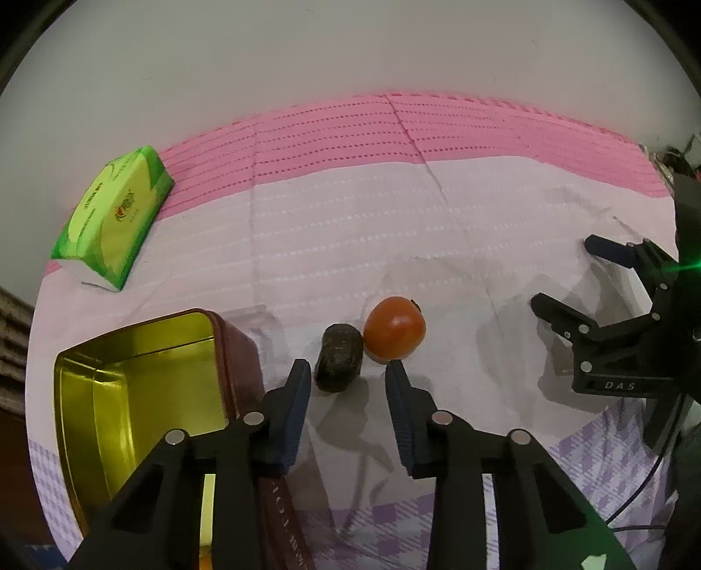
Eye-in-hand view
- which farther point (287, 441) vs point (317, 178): point (317, 178)
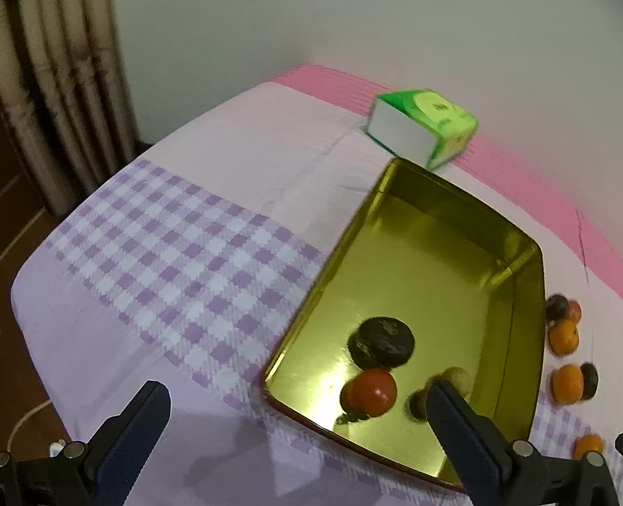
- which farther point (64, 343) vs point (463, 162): point (463, 162)
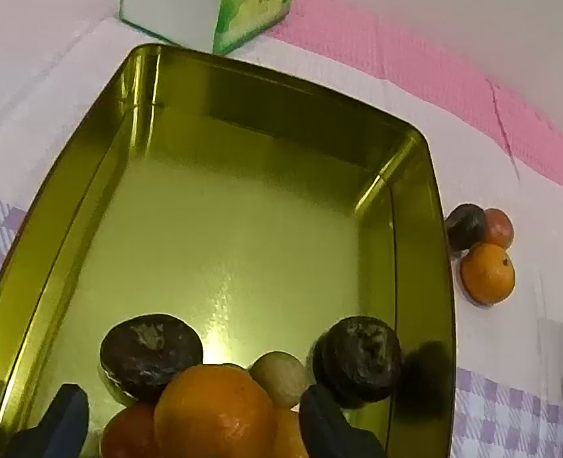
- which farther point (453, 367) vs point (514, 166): point (514, 166)
